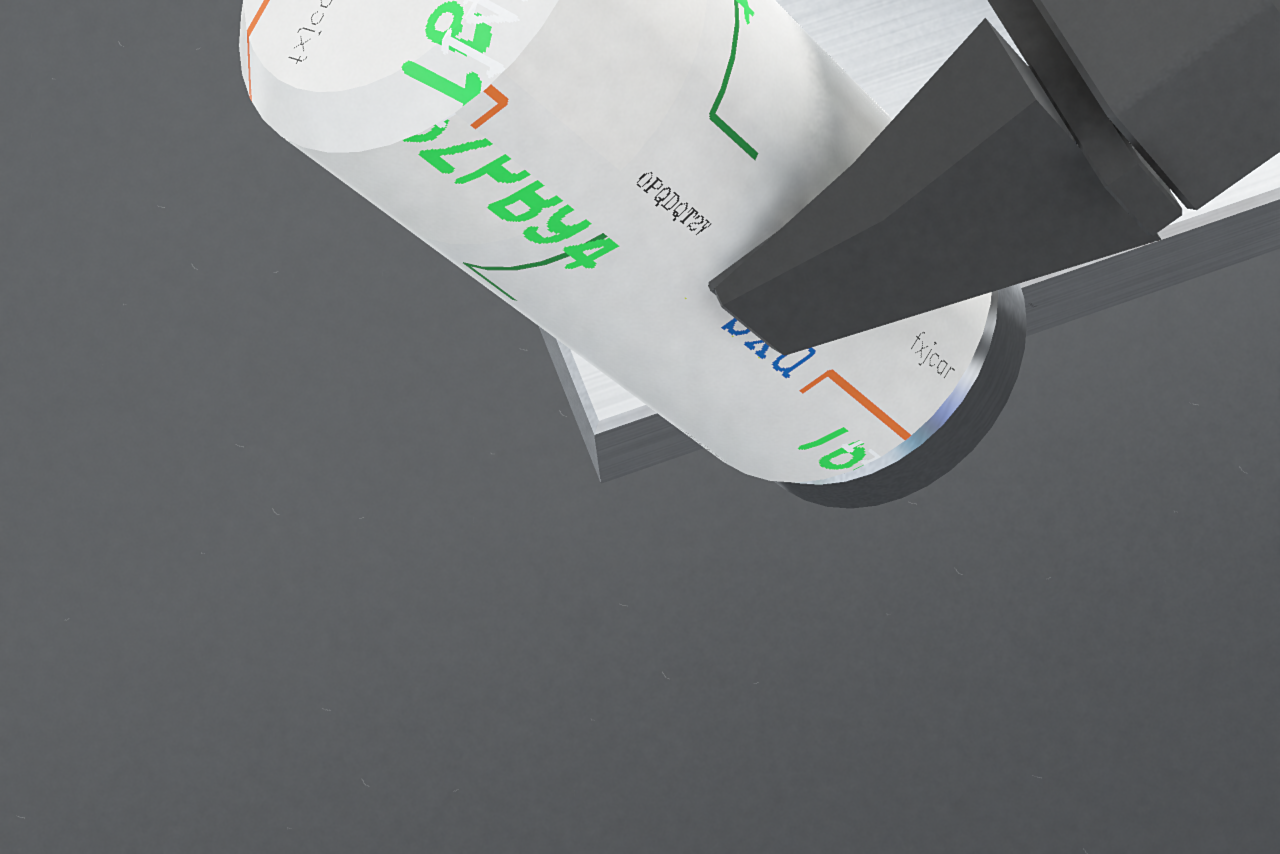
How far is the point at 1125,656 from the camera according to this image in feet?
4.301

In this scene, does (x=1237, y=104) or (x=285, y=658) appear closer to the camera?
(x=1237, y=104)

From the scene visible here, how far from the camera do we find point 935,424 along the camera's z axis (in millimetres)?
442

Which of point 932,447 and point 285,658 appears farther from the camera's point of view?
point 285,658

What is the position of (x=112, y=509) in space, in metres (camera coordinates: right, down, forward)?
(-0.273, 0.043, 1.373)

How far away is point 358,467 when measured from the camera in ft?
4.520

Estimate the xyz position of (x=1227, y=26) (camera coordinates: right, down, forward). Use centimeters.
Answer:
(7.7, -5.3, 35.0)

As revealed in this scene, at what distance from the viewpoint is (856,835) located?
4.186ft

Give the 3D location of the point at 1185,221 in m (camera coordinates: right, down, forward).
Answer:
(0.128, -0.048, 0.626)

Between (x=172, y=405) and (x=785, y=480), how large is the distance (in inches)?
39.04

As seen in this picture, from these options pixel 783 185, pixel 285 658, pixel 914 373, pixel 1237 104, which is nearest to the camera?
pixel 1237 104

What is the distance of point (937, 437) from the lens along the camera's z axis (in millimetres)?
443

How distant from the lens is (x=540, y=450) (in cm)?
137.7

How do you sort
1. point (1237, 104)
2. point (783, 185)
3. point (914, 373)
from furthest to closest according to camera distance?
point (914, 373)
point (783, 185)
point (1237, 104)

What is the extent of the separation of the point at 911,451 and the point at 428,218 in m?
0.107

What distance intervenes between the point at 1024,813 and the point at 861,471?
86.2 cm

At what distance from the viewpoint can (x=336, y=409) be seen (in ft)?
4.572

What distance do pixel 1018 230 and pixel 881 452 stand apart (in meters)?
0.067

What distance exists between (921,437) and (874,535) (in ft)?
2.982

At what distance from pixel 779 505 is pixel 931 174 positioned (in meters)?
0.993

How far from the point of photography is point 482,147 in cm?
35.7

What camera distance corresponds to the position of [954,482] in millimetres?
1358
